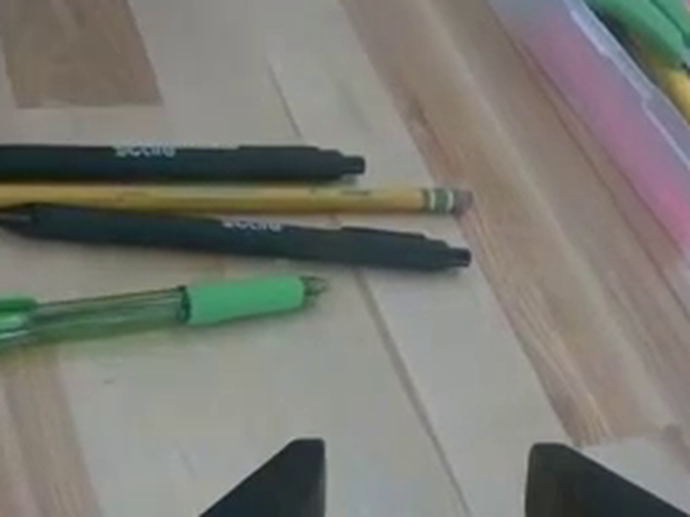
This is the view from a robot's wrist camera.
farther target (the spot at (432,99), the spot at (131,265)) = spot at (432,99)
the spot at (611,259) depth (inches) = 12.6
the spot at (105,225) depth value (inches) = 9.6
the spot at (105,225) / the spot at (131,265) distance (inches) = 0.5
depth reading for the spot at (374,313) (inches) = 10.4
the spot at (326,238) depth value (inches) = 10.5
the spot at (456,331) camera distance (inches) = 10.7
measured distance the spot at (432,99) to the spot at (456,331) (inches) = 4.3
